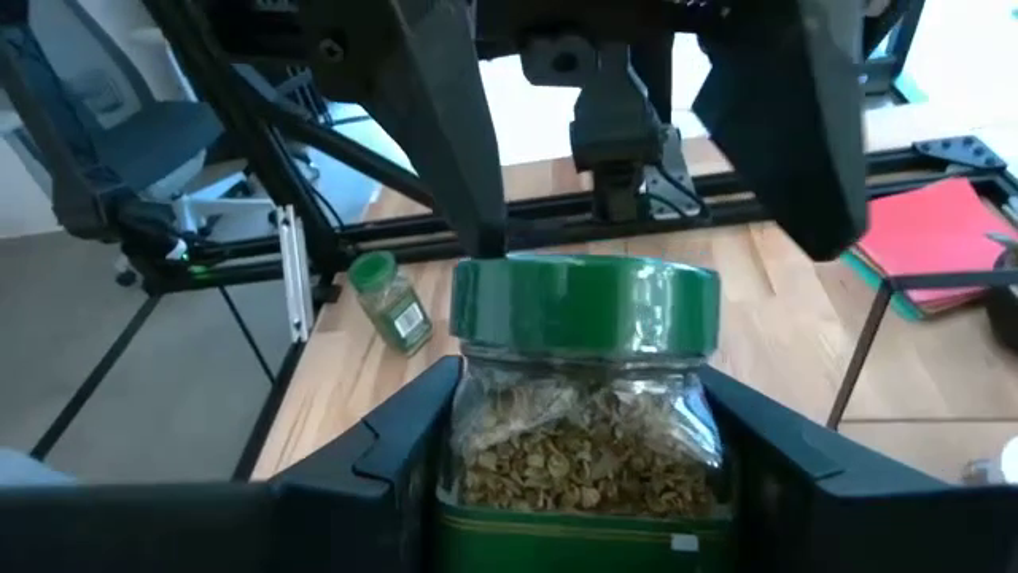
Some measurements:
If a short strip of tape had to go all the way around its width, which is it more likely to reach around, the spice jar at [387, 296] or the green lid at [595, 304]? the green lid
If you resized a life-size image of the spice jar at [387, 296] to match the actual dimensions of the green lid, would you be shrinking it? yes
Camera's view: is rightward or leftward the way to push the spice jar at [387, 296] so it ends up touching the green lid? rightward
Is `depth(the green lid) - depth(the spice jar at [387, 296])` positive or negative? negative
If the photo were cut along a vertical line running between the spice jar at [387, 296] and the green-topped jar at [584, 463], which piece would hold the green-topped jar at [584, 463], the right or left one? right
